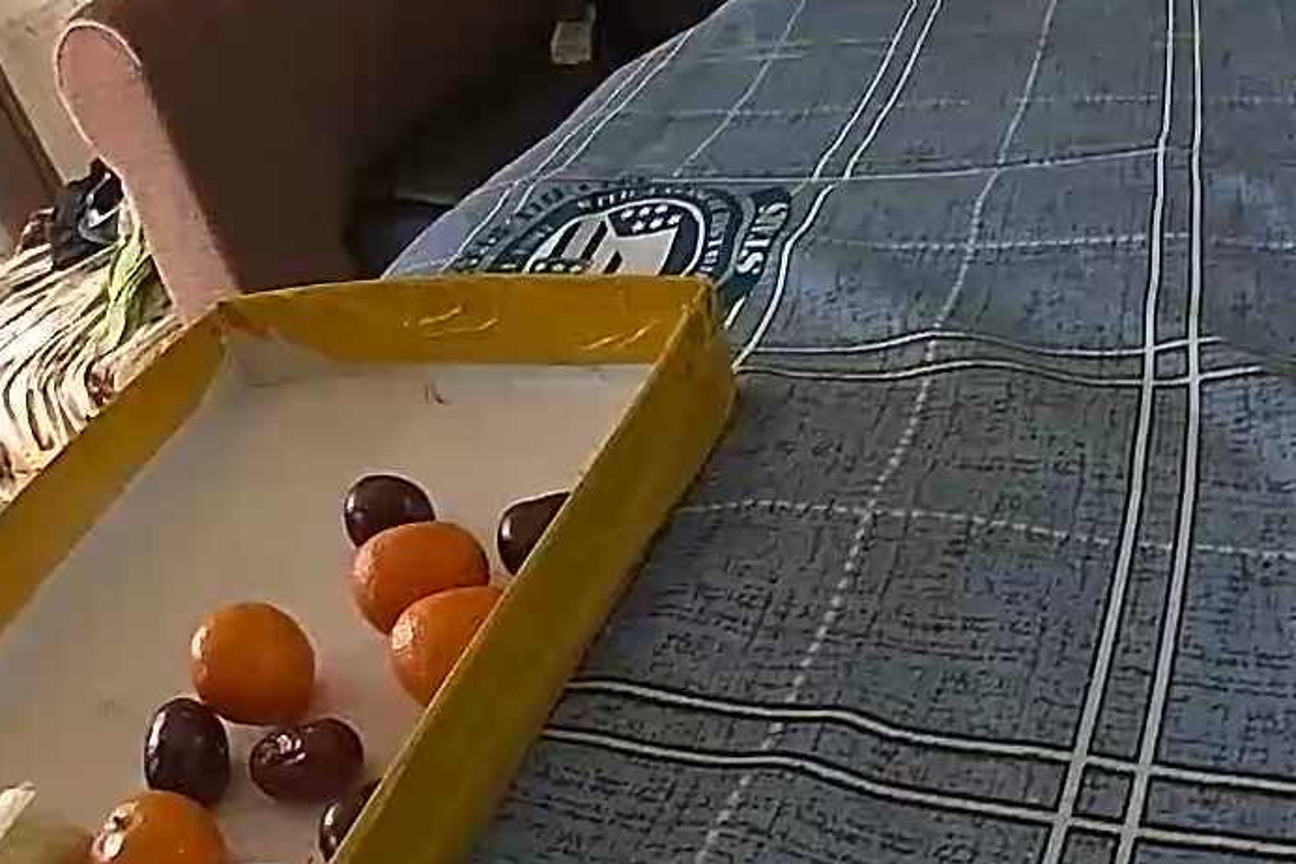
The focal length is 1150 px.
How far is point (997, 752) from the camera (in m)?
0.24
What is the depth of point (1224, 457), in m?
0.28
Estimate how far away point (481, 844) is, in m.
0.27
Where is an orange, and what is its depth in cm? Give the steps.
Pixel: (247, 659)
Opposite edges: (253, 603), (253, 724)
Apparent size = 724 - 603 = 121 px
Actual size ~ 3.3 cm
Depth = focal length * actual size / apparent size = 1150 * 3.3 / 121 = 31.4 cm
